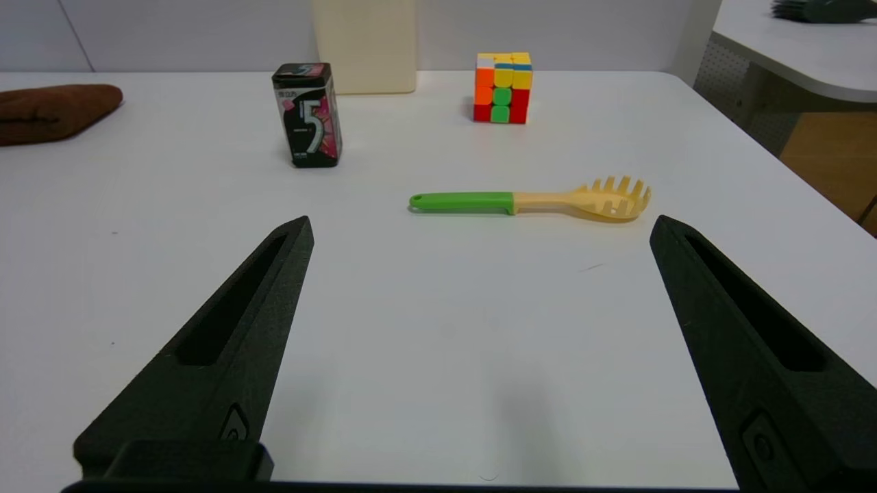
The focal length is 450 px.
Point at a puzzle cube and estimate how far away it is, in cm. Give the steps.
Location: (503, 69)
Edge pixels: (501, 123), (505, 54)
Size in pixels = sqrt((505 - 501)^2 + (123 - 54)^2) = 69 px
Actual size ≈ 6.8 cm
Distance = focal length * actual size / size in pixels = 450 * 6.8 / 69 = 44.3 cm
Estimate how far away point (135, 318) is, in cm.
25.9
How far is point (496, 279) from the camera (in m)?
0.280
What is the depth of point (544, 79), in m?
0.566
